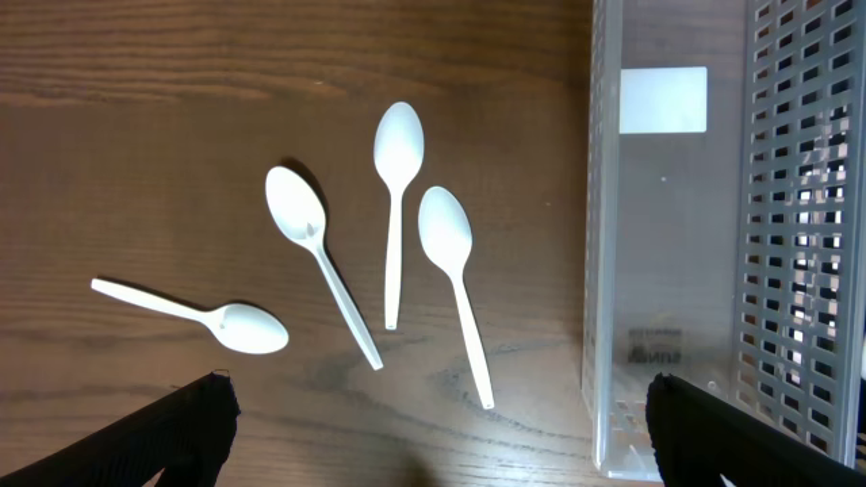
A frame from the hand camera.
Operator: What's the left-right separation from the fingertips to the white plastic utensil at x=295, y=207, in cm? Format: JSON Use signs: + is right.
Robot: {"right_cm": -10.4}
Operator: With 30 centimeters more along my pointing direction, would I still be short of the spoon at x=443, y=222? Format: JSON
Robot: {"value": false}
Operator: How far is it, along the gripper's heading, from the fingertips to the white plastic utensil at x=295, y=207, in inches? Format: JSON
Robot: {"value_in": 9.2}
